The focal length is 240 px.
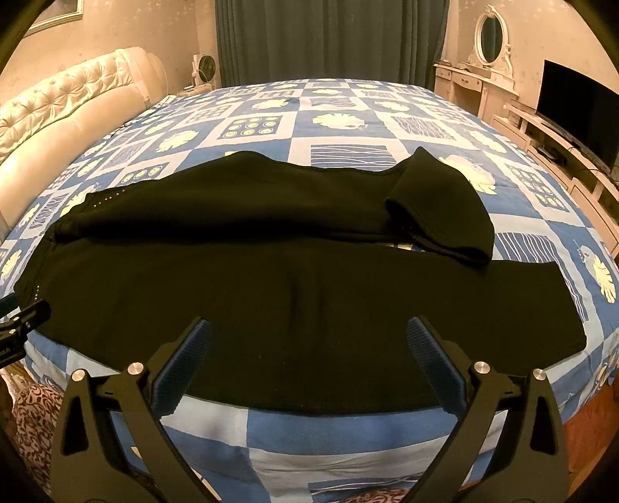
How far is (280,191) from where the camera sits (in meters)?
0.27

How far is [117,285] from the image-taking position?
0.19 meters

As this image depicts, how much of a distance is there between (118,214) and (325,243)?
265 millimetres

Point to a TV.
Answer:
(572, 100)

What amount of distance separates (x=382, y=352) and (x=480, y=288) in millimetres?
118

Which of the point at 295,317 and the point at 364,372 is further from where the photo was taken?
the point at 295,317

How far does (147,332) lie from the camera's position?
16.3 cm

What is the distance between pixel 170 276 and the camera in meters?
0.20

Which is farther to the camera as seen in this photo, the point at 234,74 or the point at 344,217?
the point at 234,74

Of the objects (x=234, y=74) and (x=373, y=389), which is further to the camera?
(x=234, y=74)

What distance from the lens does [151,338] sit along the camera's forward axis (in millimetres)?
160

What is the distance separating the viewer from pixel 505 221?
0.25m

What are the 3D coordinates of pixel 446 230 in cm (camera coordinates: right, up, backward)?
(13.8, 2.1, -21.2)

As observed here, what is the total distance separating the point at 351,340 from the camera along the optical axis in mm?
160

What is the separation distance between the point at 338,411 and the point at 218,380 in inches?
3.37

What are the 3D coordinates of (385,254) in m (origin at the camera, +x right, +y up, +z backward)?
(0.070, -0.004, -0.214)

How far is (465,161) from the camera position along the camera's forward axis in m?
0.38

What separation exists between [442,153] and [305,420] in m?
0.49
